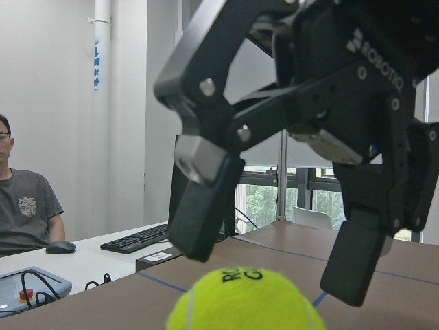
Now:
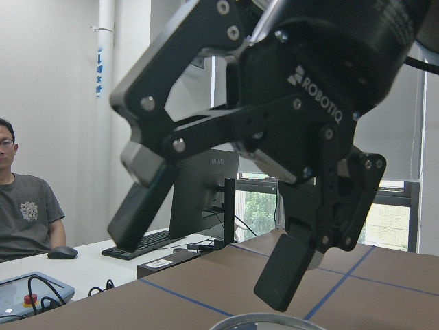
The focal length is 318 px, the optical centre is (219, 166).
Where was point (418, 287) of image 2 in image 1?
[424, 277]
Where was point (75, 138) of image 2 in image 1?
[74, 133]
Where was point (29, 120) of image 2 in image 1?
[27, 115]
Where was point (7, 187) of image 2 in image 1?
[5, 182]
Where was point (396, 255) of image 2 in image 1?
[400, 245]
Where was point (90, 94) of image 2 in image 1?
[88, 88]
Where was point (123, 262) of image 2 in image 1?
[122, 256]
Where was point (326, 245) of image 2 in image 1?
moved
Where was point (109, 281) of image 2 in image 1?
[106, 275]
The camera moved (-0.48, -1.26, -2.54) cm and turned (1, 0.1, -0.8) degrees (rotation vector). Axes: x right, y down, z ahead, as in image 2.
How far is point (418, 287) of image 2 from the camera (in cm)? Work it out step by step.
In image 1: (424, 277)
Lens distortion: small
Without the rotation = (424, 277) rotated by (-1, -0.1, 0.8) degrees = (423, 286)
Parallax in x = 423 - 418 = 5 px, too small to triangulate
Estimated depth ≈ 80.3 cm
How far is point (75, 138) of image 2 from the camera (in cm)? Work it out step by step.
In image 1: (74, 133)
Lens distortion: small
Without the rotation = (74, 133) rotated by (-1, -0.1, 0.8) degrees = (74, 137)
Parallax in x = 74 - 75 = -1 px, too small to triangulate
Estimated depth ≈ 265.9 cm
